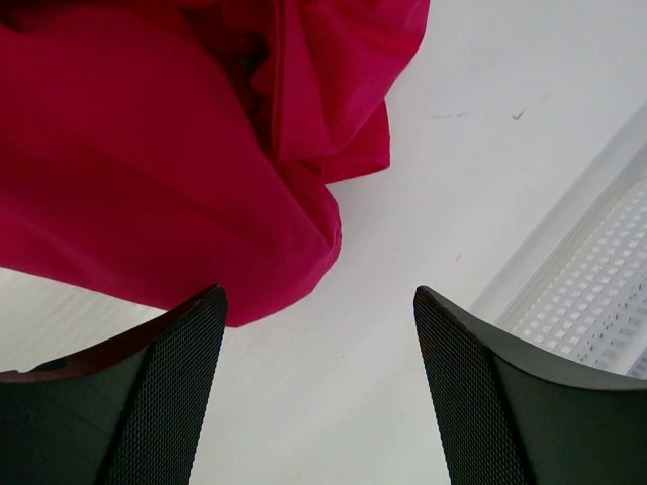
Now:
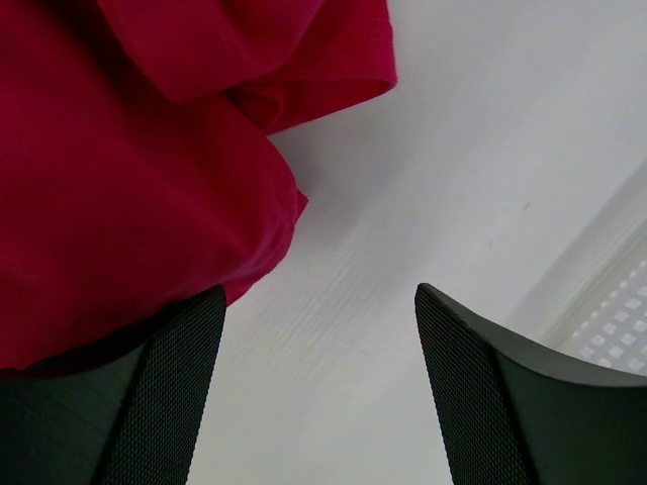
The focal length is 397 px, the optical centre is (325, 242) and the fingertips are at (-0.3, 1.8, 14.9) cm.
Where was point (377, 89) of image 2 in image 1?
[375, 171]
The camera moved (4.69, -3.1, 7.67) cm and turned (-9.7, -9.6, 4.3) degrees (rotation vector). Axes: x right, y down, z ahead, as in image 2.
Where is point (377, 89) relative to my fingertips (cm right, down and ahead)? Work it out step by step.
In image 1: (375, 171)
Lens distortion: small
Without the rotation = (375, 171) rotated by (9.7, 9.6, -4.3) degrees = (440, 88)
Parallax in x = 440 - 377 = 63 px
Pixels from centre = 440 - 325 = 115 px
Depth = (focal length * move right - pixels from centre * move ahead) / parallax = (397 * 4.69 - 115 * 7.67) / 63 = (1861.93 - 882.05) / 63 = 979.88 / 63 = 15.6 cm
Right of the camera = (x - centre x) * depth / focal length = (377 - 325) * 15.6 / 397 = 2.0 cm
Down from the camera = (y - centre y) * depth / focal length = (89 - 242) * 15.6 / 397 = -6.0 cm
From the fingertips = (right, down, depth) - fingertips = (2.0, -6.0, 15.6) - (-0.3, 1.8, 14.9) = (2.3, -7.8, 0.7) cm
If I closed now, would that point be between the fingertips? no
